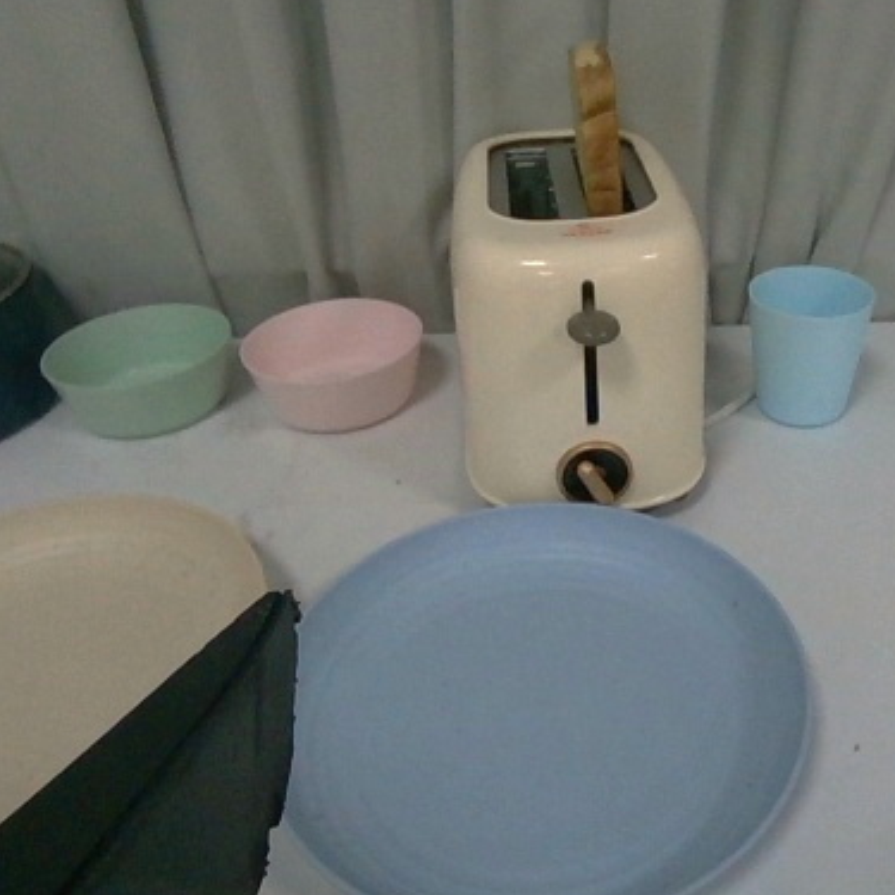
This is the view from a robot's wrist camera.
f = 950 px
Input: To center the beige plate at 8,674 on the gripper's axis, what sideways and vertical motion is required, in centimeters?
Output: 26.4 left and 26.0 down
Input: Quick one: lateral offset from the jaws to the blue plate at 545,717, in centimeters?
Output: 1.9 left
Input: how much further does the gripper need to advance to be level with the beige plate at 8,674
(in centimeters)
Output: 22.9
Input: Using the camera on the wrist, should the hand be nudged up or down to point right at the blue plate at 545,717?
Output: down
Input: Along the approach direction, how far must the gripper still advance to reach the blue plate at 545,717, in centimeters?
Output: 20.3
